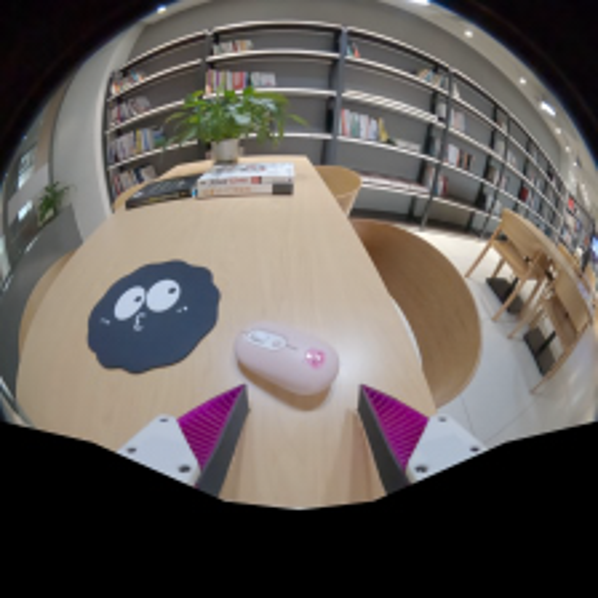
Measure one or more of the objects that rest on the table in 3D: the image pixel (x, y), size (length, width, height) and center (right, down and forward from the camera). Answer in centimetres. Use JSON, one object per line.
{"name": "pink computer mouse", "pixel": [297, 361], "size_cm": [9.6, 5.3, 3.7], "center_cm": [-1.2, 5.7, 21.3]}

